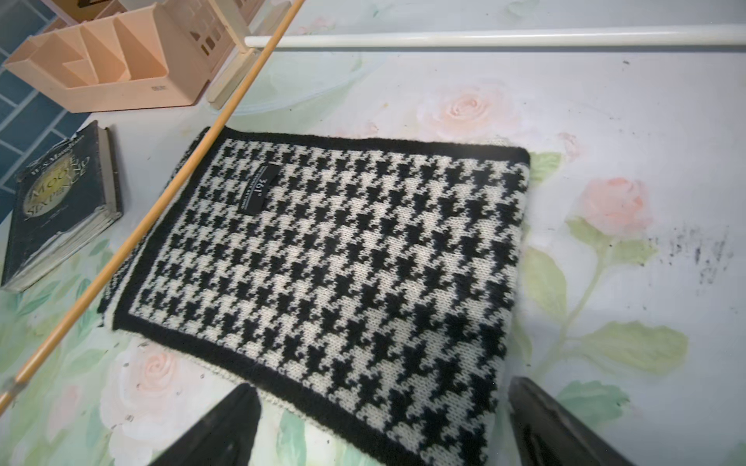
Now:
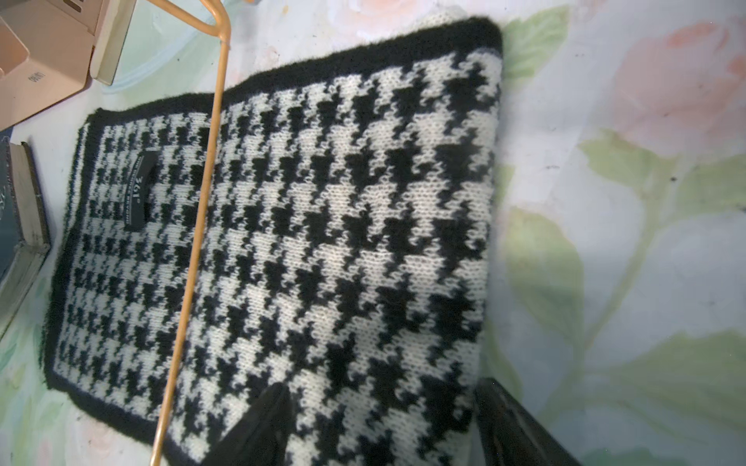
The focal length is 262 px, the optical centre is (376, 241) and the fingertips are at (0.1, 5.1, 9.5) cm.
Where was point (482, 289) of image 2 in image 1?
[514, 283]
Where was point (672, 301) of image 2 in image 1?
[611, 304]
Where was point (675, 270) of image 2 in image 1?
[611, 289]
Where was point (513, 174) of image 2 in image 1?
[530, 229]
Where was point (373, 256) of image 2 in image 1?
[451, 255]
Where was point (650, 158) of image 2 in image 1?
[599, 233]
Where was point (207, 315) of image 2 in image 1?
[315, 279]
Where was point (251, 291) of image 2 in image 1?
[358, 266]
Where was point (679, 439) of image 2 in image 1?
[615, 375]
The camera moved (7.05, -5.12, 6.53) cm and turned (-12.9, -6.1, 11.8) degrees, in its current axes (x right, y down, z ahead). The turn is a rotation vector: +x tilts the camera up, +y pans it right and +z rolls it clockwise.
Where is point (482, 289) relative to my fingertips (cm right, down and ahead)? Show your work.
Match in image 1: (514, 283)
Lens distortion: small
Without the rotation = (514, 283) rotated by (12.9, 6.1, -11.8) degrees = (552, 191)
Shift in y = 191 - 289 = -98 px
Pixels from centre = 191 - 241 = -50 px
Depth = (focal length * move down - pixels from centre * move ahead) / shift = (262 * (-5.12) - (-50) * 6.53) / (-98) = (-1341.44 - (-326.5)) / (-98) = -1014.94 / (-98) = 10.4 cm
Right of the camera ~ 4.2 cm
Down from the camera ~ 1.7 cm
Offset = (right, down, depth) - fingertips = (4.2, 1.7, 10.4) - (0.1, 5.1, 9.5) = (4.1, -3.4, 0.9) cm
Is that point where the fingertips would close? no
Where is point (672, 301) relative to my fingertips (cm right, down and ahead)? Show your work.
Match in image 1: (611, 304)
Lens distortion: small
Without the rotation = (611, 304) rotated by (12.9, 6.1, -11.8) degrees = (667, 191)
Shift in y = 191 - 301 = -110 px
Pixels from centre = 191 - 241 = -50 px
Depth = (focal length * move down - pixels from centre * move ahead) / shift = (262 * (-5.12) - (-50) * 6.53) / (-110) = (-1341.44 - (-326.5)) / (-110) = -1014.94 / (-110) = 9.2 cm
Right of the camera ~ 10.4 cm
Down from the camera ~ 1.9 cm
Offset = (right, down, depth) - fingertips = (10.4, 1.9, 9.2) - (0.1, 5.1, 9.5) = (10.3, -3.2, -0.3) cm
Is that point where the fingertips would close? no
